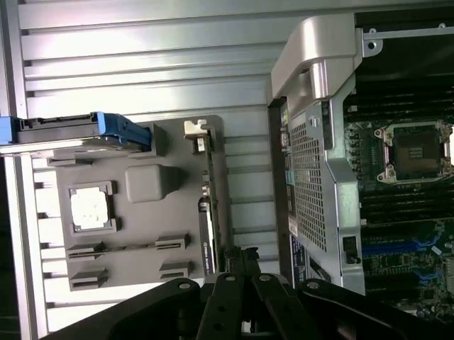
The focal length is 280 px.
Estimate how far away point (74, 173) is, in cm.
35.7
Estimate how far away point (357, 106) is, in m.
0.34
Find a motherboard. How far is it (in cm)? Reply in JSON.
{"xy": [398, 122], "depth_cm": 34.6}
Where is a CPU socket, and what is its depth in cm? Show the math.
Position in the image: (416, 157)
Opposite edges: (383, 154), (449, 150)
Span in the image = √((449 - 383)² + (154 - 150)²) = 66 px
Physical span ≈ 8.2 cm
Depth = focal length × physical span / span in the image = 280 × 8.2 / 66 = 34.8 cm
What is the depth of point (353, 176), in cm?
20.1
